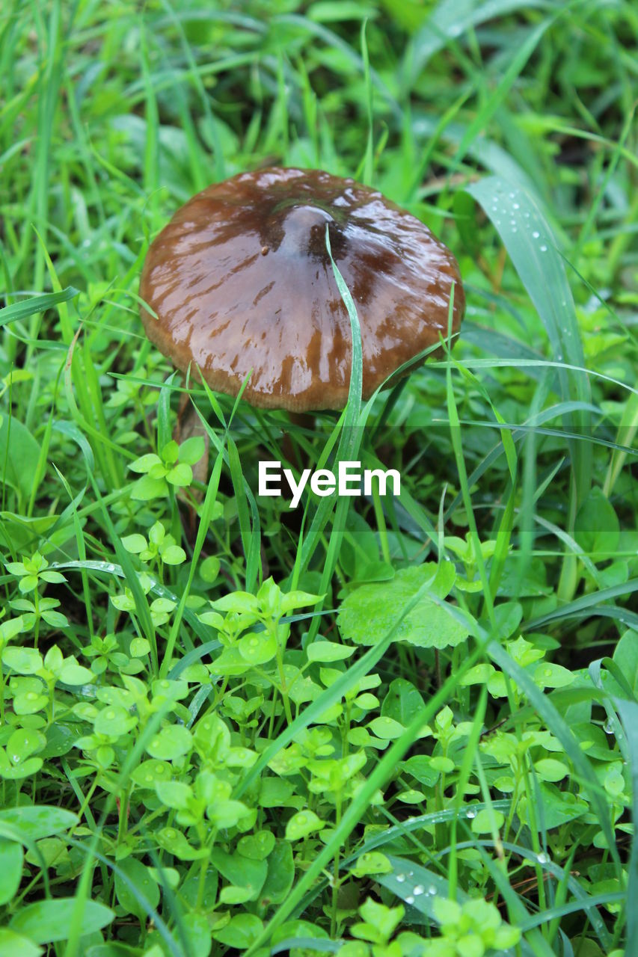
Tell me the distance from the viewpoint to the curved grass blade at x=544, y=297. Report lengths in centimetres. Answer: 30.4 cm
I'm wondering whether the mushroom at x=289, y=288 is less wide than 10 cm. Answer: Yes
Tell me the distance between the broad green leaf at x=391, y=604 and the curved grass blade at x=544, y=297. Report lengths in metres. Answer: 0.096 m
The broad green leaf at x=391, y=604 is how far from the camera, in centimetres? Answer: 25.9 cm
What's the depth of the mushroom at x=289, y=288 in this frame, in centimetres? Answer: 26.7 cm
